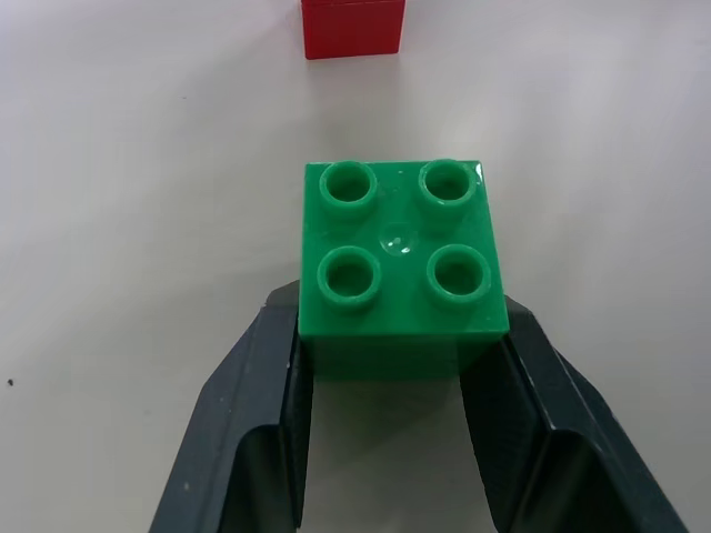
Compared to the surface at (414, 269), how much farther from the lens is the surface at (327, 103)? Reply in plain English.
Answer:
Relative to the surface at (414, 269), the surface at (327, 103) is further back by 0.074 m.
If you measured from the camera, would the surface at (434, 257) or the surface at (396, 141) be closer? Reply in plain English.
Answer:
Depth-wise, of the surface at (434, 257) and the surface at (396, 141), the nearer is the surface at (434, 257).
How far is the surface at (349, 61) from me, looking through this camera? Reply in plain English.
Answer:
The camera is separated from the surface at (349, 61) by 0.155 m.
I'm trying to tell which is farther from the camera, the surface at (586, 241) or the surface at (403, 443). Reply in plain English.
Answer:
From the camera's viewpoint, the farther of the surface at (586, 241) and the surface at (403, 443) is the surface at (586, 241).
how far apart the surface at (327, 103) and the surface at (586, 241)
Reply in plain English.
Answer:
The direct distance between the surface at (327, 103) and the surface at (586, 241) works out to 0.092 m.
